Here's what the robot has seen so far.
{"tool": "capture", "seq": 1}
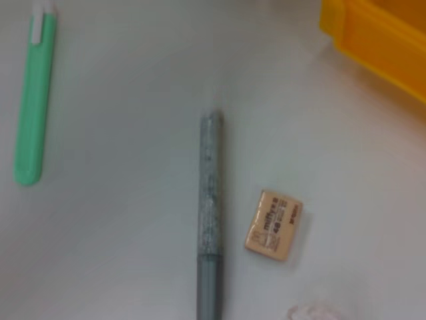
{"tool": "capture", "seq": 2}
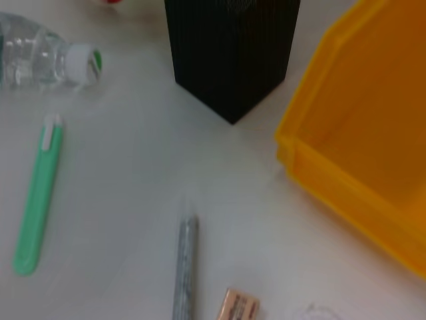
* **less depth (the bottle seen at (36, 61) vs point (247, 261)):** point (247, 261)
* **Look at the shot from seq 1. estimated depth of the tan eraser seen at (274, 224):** 20.4 centimeters
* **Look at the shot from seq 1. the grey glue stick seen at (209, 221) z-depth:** 21.1 centimeters
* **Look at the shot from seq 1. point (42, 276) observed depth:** 22.3 centimeters
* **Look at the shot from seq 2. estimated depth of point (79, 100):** 36.0 centimeters
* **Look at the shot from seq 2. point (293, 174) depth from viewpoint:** 27.9 centimeters
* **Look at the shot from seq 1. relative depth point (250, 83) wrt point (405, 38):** 6.7 centimeters
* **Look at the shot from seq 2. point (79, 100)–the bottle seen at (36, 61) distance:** 4.7 centimeters
